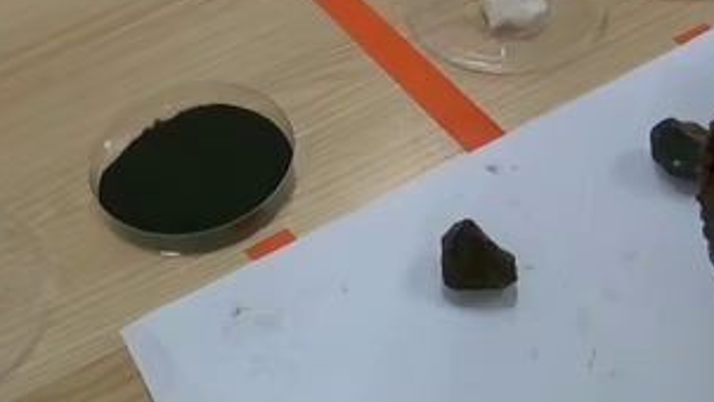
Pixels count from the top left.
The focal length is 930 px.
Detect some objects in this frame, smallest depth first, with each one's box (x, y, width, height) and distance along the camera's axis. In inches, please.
1. dark rock: [442, 220, 76, 71]; 12.8 in
2. dark rock: [650, 118, 57, 64]; 13.8 in
3. black powder: [97, 104, 196, 130]; 15.5 in
4. petri dish: [90, 83, 206, 172]; 15.5 in

